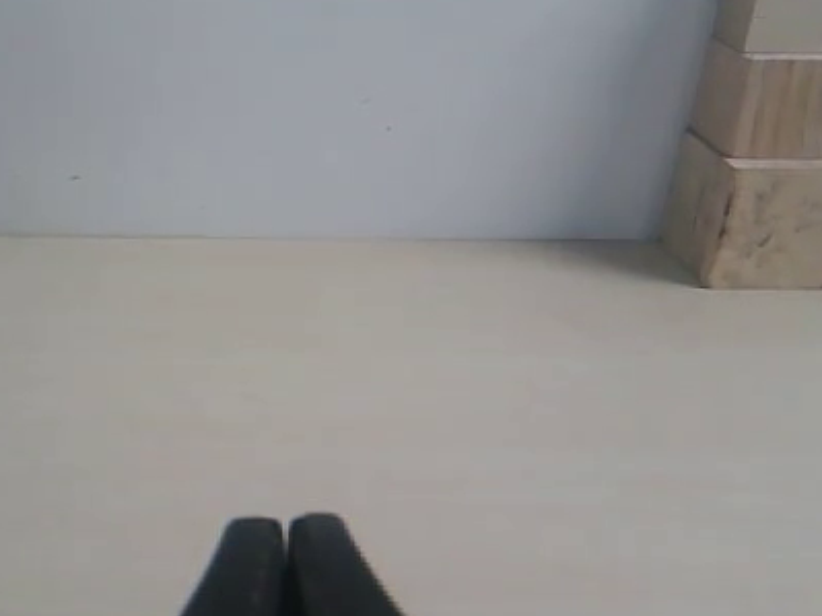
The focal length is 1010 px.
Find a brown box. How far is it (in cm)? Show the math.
Pixel: (750, 223)
Endpoints: (747, 287), (769, 161)
Size in pixels = √((769 - 747)² + (287 - 161)²) = 128 px
Real size ≈ 8.1 cm
Distance = focal length · real size / size in pixels = 1010 · 8.1 / 128 = 63.9 cm
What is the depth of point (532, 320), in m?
0.599
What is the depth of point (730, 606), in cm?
39.8
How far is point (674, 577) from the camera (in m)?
0.411
